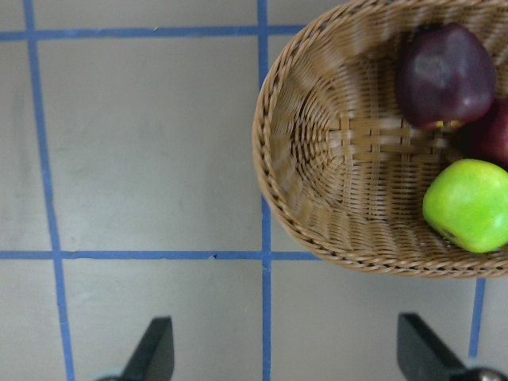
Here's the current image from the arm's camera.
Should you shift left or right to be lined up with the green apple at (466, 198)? Right.
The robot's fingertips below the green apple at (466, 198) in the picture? Yes.
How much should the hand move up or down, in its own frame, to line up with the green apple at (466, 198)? Up 3.2 cm.
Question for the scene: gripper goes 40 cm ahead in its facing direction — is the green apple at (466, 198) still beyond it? No.
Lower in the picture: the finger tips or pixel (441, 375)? Pixel (441, 375).
